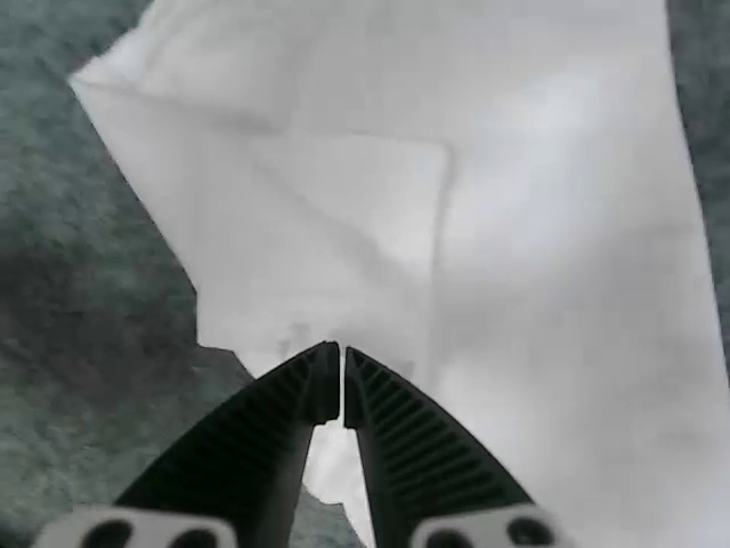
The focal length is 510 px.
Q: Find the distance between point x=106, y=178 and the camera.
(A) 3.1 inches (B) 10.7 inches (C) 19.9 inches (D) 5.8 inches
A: D
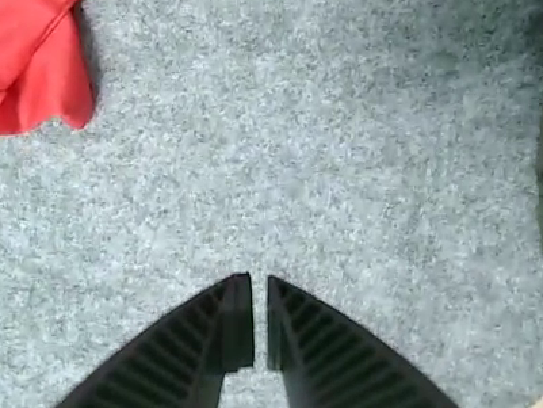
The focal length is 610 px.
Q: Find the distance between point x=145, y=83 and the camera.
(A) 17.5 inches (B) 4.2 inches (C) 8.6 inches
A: C
